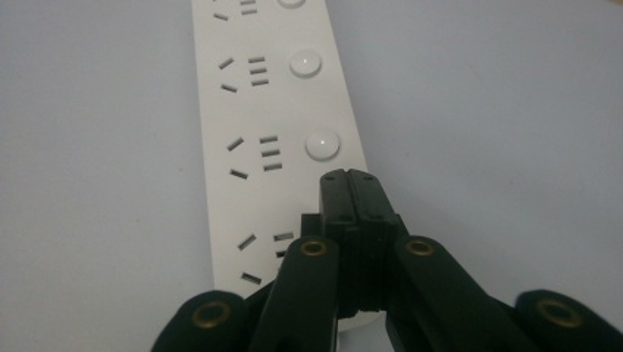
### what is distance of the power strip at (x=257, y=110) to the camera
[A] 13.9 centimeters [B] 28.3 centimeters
A

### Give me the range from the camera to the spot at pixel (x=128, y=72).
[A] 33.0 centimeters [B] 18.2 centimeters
B

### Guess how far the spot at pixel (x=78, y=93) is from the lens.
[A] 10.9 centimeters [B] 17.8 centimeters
B

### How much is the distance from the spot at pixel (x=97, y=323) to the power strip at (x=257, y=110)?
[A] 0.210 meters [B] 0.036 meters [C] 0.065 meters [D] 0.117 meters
D

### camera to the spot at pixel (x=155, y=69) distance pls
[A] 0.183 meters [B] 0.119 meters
A

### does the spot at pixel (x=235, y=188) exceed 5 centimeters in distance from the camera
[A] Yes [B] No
A

